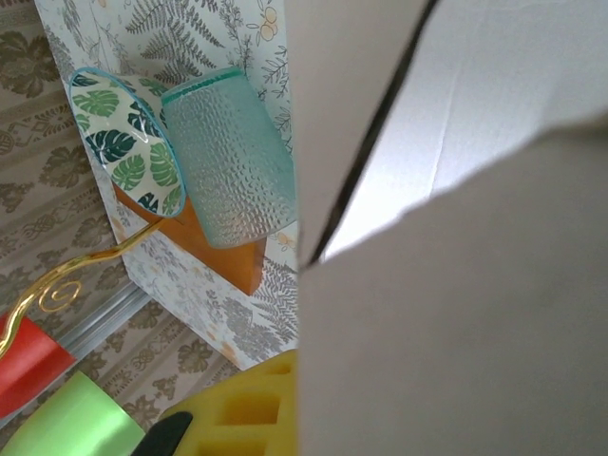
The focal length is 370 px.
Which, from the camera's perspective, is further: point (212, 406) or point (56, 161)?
point (56, 161)

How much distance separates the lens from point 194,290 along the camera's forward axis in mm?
546

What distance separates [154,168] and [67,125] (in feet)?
0.68

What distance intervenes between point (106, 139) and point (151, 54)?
0.277 feet

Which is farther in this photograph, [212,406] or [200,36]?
[200,36]

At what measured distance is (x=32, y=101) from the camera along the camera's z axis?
1.309 ft

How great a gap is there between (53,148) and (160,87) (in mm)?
277

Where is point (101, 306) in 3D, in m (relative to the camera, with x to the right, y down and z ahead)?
(-0.402, 0.154, 0.719)

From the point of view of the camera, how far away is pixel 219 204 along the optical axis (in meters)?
0.22

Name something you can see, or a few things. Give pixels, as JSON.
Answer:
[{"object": "box wall", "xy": [456, 323]}]

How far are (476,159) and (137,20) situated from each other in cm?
26.6

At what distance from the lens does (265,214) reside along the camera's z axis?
0.22m

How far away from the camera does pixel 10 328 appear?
28.3 cm

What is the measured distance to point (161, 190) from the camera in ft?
1.07

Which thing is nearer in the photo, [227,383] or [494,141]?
[227,383]

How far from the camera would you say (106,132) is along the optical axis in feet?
1.04

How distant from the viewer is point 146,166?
334 millimetres

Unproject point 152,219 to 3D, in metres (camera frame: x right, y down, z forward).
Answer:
(-0.176, -0.009, 0.421)
